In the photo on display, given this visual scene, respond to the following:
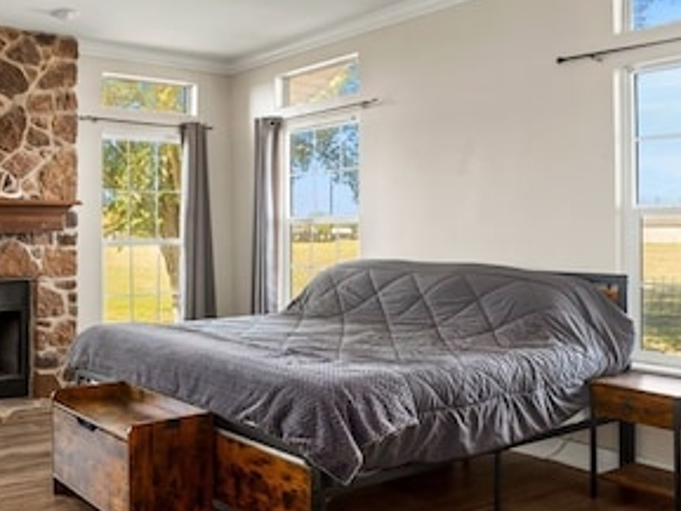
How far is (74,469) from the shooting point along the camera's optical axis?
3303 millimetres

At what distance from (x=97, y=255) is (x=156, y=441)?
10.7 feet

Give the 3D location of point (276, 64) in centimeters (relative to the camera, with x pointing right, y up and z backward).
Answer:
(-56, 161, -632)

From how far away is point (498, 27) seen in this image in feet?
16.0

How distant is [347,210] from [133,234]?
1.82 metres

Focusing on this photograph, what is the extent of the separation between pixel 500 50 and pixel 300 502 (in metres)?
3.16

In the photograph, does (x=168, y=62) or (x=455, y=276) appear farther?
(x=168, y=62)

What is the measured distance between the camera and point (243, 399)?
3.01 m

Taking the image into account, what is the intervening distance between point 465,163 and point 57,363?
10.9 feet

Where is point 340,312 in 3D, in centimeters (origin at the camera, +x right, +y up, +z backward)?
(-3, -36, -485)

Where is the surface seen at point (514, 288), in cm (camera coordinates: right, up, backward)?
(89, -18, -431)

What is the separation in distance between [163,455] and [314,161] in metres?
3.53

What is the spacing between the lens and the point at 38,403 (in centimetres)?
528

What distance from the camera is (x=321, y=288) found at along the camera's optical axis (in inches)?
201

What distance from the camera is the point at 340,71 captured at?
5915 millimetres

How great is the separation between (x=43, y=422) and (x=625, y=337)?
358cm

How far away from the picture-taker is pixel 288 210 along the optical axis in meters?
6.32

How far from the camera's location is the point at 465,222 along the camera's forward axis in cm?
506

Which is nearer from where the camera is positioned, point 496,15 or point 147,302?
point 496,15

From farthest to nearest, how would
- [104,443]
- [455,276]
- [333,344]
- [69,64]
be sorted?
[69,64]
[455,276]
[333,344]
[104,443]

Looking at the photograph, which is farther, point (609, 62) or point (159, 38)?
point (159, 38)

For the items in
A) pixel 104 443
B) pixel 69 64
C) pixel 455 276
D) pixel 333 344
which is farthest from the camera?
pixel 69 64

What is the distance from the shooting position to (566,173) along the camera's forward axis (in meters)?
4.59
